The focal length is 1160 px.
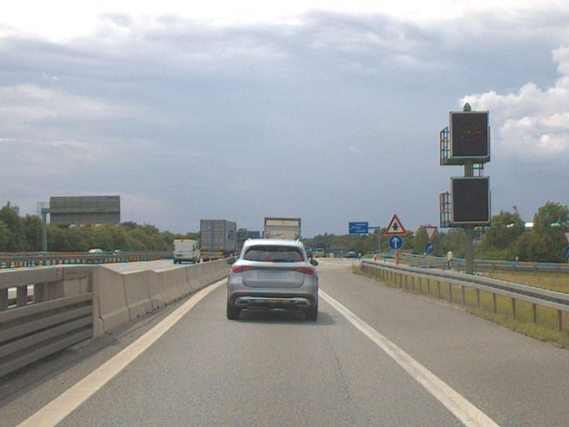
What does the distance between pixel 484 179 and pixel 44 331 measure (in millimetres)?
28447

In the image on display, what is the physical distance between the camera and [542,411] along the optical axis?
35.3 ft

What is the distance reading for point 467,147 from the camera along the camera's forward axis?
41996 millimetres

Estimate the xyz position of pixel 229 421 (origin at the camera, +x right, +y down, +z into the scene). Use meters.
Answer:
(-0.48, 1.73, 10.06)

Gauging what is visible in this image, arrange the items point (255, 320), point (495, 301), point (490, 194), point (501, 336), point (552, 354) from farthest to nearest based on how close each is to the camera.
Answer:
point (490, 194) > point (495, 301) > point (255, 320) > point (501, 336) > point (552, 354)

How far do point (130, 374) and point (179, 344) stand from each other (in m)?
3.92

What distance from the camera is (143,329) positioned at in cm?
2061

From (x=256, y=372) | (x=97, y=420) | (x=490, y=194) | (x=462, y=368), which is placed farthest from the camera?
(x=490, y=194)

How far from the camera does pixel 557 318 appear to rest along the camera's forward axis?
24.5 metres

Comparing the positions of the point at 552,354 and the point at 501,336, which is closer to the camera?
the point at 552,354

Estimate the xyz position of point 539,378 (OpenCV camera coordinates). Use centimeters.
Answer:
(306, 189, 1382)

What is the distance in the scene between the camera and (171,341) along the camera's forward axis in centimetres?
1801

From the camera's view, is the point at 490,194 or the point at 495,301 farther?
the point at 490,194

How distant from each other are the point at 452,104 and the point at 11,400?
3230 cm

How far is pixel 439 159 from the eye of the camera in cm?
4404

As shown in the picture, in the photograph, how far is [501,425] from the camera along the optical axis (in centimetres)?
991

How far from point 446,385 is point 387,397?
1.37m

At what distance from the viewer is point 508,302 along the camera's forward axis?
29175 millimetres

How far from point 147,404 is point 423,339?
9.05 meters

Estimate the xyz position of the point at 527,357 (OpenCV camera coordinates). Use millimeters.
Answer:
(3507, 1975, 16613)

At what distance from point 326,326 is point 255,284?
79.4 inches

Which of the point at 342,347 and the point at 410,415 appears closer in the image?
the point at 410,415

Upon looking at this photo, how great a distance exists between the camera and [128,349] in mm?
16582
